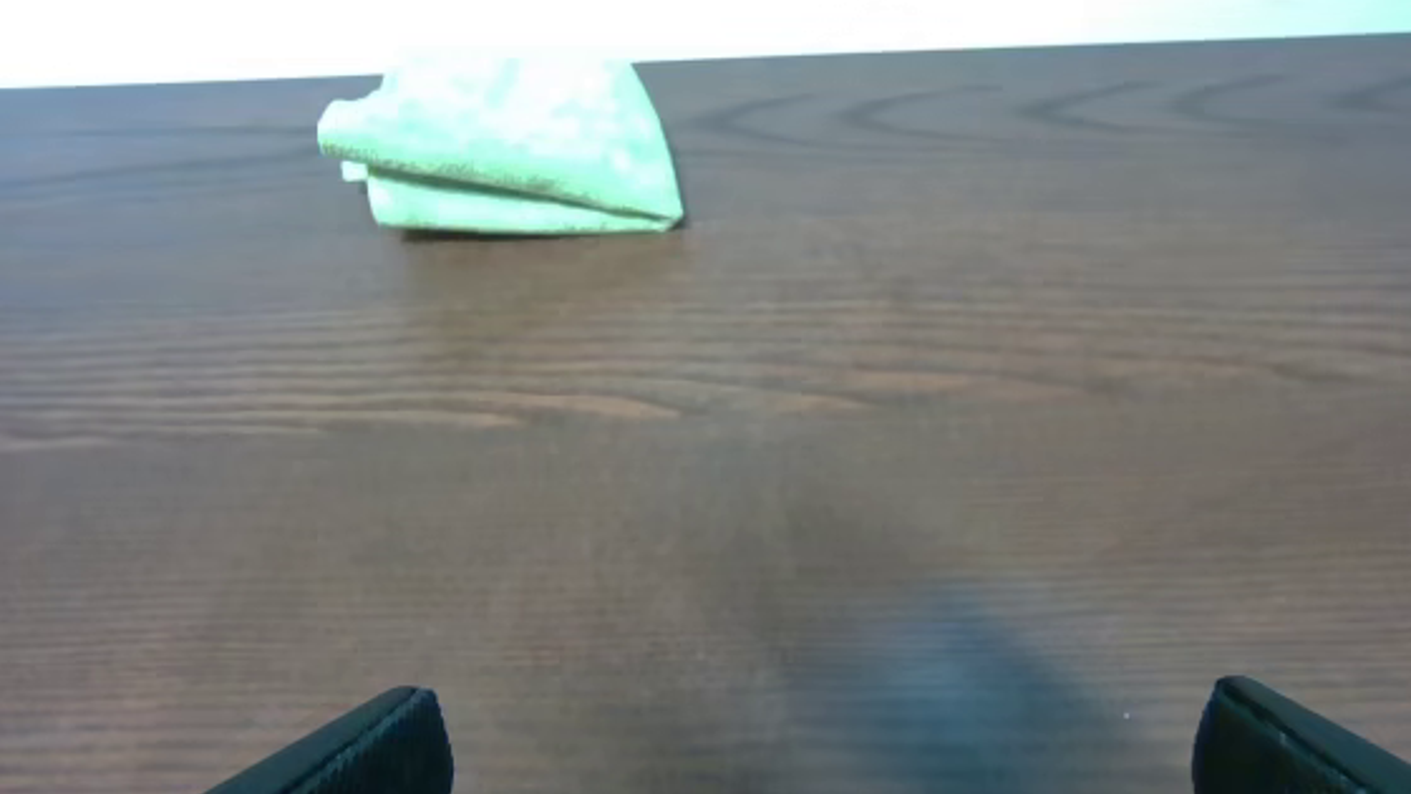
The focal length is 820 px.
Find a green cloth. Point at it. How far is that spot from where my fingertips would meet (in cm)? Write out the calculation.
Where the fingertips would meet: pixel (799, 723), depth ≈ 9.5 cm
Green cloth: pixel (495, 142), depth ≈ 37.6 cm
Ahead = object depth − fingertip depth = 37.6 − 9.5 = 28.1 cm
Right of the fingertips ≈ -14.4 cm
Down from the fingertips ≈ -16.8 cm
Straight-line distance = √(ahead² + right² + down²) = √(28.1² + (-14.4)² + (-16.8)²) = 35.8 cm
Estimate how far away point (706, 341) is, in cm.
35.3
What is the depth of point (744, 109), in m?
0.513
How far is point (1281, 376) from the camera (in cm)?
33.0
